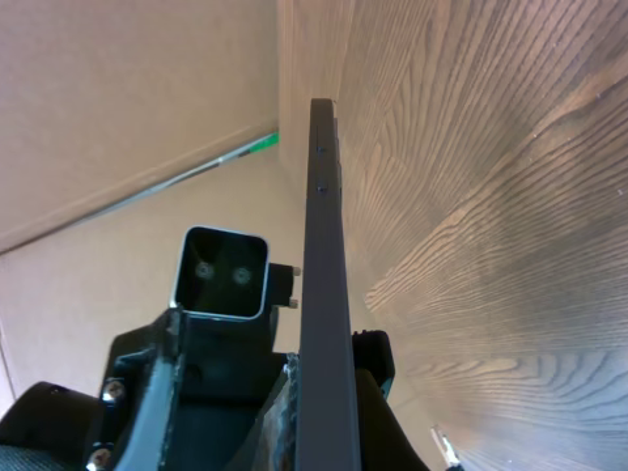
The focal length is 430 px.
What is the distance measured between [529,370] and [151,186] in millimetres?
808

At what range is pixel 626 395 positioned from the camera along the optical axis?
31.2 cm

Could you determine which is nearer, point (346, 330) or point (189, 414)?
point (346, 330)

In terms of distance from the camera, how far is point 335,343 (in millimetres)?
75

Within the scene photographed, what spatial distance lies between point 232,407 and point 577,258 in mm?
259

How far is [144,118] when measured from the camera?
70.9 centimetres

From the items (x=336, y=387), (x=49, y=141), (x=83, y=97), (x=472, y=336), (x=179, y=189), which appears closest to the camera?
(x=336, y=387)

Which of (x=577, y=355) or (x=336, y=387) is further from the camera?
(x=577, y=355)

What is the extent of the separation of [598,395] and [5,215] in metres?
0.910

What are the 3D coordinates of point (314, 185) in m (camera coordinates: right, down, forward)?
(0.000, -0.013, 0.111)

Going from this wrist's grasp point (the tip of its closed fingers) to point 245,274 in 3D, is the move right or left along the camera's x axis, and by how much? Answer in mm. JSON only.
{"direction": "left", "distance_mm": 39}

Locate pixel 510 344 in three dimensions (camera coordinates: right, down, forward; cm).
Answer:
(20.8, 11.5, 43.5)

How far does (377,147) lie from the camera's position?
1.659 feet

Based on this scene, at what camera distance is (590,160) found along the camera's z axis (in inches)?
9.78

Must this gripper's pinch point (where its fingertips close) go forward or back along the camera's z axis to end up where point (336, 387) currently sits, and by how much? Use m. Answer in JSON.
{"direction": "back", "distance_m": 0.027}

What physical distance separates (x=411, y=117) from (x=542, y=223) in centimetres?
16.5

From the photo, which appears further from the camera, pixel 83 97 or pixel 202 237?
pixel 83 97

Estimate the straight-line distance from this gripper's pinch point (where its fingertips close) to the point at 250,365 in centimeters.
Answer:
9.6

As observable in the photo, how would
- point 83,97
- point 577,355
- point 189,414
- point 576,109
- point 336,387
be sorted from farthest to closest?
point 83,97, point 577,355, point 576,109, point 189,414, point 336,387

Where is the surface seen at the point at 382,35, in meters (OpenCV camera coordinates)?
(0.064, -0.185, 0.389)

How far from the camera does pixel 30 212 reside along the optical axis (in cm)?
80.5

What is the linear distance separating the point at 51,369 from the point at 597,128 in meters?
0.973

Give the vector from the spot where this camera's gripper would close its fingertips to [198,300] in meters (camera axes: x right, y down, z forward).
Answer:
(-0.058, -0.005, 0.103)

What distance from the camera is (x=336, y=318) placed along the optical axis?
0.259ft

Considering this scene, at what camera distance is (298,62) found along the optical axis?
60.8 centimetres

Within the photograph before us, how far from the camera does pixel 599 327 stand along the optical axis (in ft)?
1.001

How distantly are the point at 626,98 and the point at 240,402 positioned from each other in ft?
0.801
